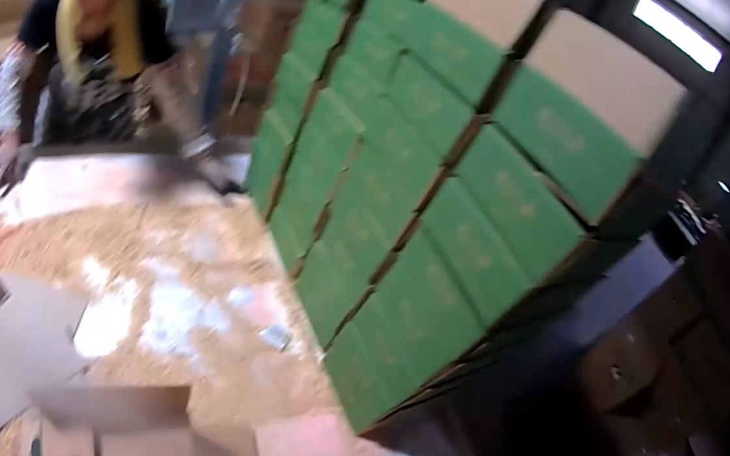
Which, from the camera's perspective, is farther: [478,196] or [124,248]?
[124,248]

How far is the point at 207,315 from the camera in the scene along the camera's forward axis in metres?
0.79

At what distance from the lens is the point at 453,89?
526 mm

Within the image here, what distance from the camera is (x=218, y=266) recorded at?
2.937 feet

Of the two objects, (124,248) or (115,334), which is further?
(124,248)

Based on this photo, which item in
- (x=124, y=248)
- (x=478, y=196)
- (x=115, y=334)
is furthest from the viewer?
(x=124, y=248)

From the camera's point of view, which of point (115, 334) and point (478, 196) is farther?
point (115, 334)

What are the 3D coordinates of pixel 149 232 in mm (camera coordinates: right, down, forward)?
(-511, 4, 860)

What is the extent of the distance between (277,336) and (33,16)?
1.03 m

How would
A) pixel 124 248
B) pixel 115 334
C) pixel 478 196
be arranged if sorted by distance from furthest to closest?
pixel 124 248, pixel 115 334, pixel 478 196

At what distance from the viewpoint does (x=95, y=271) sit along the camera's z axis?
713mm

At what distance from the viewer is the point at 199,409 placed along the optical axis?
62.7 centimetres

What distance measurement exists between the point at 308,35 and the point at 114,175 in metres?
0.64

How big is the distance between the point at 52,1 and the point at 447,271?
1044 mm

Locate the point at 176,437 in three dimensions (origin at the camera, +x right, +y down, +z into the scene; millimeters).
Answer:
(-268, 310, 483)

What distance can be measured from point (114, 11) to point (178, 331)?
783 millimetres

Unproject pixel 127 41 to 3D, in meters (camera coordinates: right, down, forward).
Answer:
(-0.562, -0.490, 0.796)

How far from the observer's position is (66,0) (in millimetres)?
639

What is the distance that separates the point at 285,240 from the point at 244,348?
294 mm

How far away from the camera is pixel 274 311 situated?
0.86 metres

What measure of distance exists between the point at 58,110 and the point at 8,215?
15.03 inches

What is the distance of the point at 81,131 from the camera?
0.95 meters

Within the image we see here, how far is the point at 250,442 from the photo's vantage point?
0.62m
